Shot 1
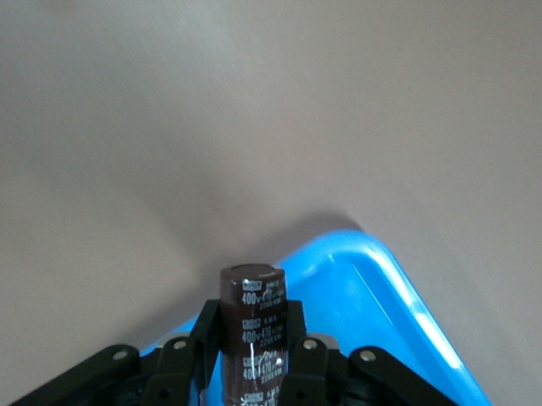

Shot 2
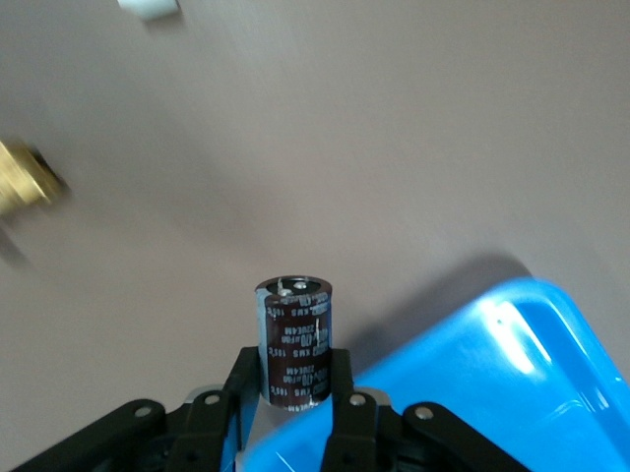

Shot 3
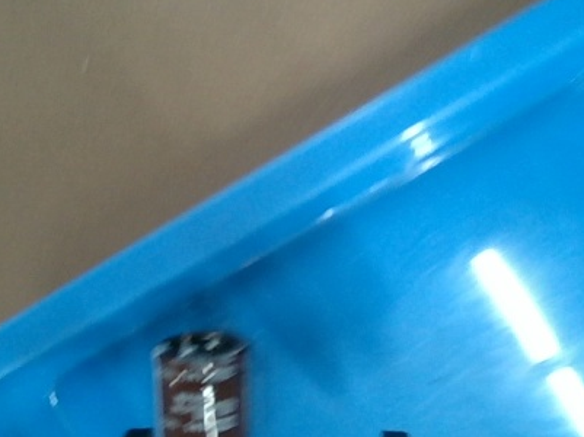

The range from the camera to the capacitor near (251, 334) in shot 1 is 13.6 cm.
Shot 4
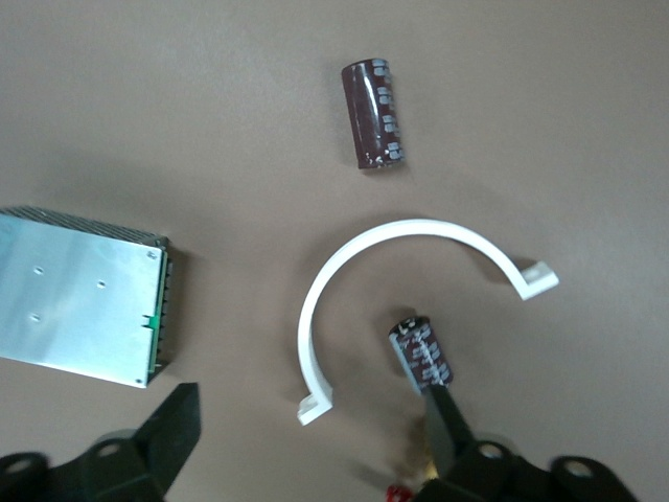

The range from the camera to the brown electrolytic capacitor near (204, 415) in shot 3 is 15.6 cm.
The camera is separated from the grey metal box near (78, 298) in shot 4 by 26.0 cm.
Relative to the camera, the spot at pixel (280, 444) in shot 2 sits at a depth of 25.9 cm.
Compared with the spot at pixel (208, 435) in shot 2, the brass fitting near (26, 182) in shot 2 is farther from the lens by 13.7 cm.
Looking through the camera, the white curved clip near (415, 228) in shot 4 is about 26.3 cm away.
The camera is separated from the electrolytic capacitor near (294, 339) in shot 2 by 14.2 cm.
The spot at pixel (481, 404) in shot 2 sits 28.4 cm from the camera.
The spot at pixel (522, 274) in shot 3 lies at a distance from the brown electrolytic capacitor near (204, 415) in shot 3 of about 10.7 cm.
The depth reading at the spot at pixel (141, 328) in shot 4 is 26.3 cm.
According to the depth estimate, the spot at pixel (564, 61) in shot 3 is 15.0 cm from the camera.
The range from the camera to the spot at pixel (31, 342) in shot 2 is 28.0 cm.
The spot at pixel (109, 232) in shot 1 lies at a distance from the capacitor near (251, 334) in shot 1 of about 15.5 cm.
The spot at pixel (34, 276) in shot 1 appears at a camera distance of 24.3 cm.
